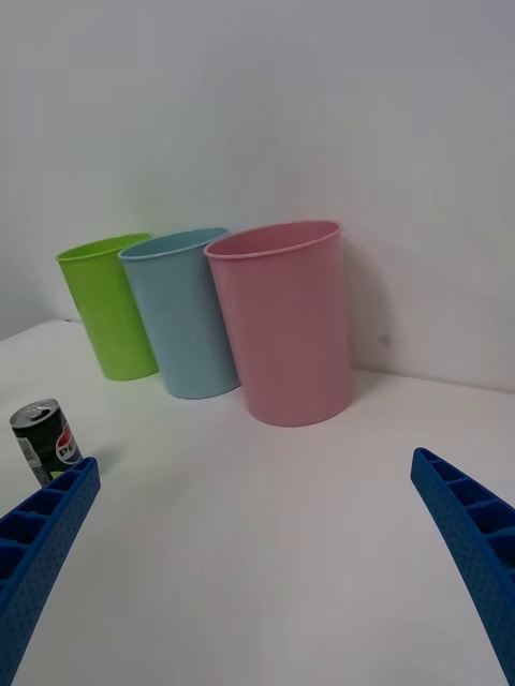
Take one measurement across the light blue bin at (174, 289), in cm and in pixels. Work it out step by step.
True span ≈ 26.3 cm
Edge pixels: (172, 233), (199, 397)
Apparent span = √((199 − 172)² + (397 − 233)²) = 166 px
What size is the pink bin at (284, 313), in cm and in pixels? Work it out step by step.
True span ≈ 25.9 cm
Edge pixels: (271, 225), (294, 424)
Apparent span = √((294 − 271)² + (424 − 225)²) = 200 px
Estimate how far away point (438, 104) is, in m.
0.42
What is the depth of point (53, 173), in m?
0.86
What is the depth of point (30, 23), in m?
0.70
